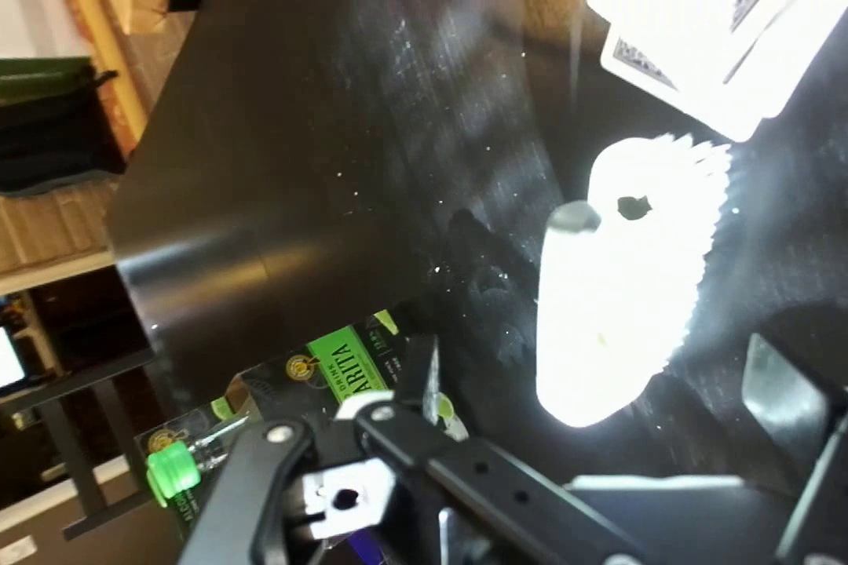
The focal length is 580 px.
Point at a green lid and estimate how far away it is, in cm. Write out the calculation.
Location: (171, 475)
Edge pixels: (149, 485), (195, 461)
Span in pixels = sqrt((195 - 149)^2 + (485 - 461)^2) = 52 px
Physical span: about 2.9 cm
Depth = focal length * physical span / span in pixels = 580 * 2.9 / 52 = 32.3 cm
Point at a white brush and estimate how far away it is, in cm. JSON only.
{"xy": [621, 265], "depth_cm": 23.8}
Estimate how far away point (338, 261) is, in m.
0.44
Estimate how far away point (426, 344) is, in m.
0.15
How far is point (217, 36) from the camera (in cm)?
46.8
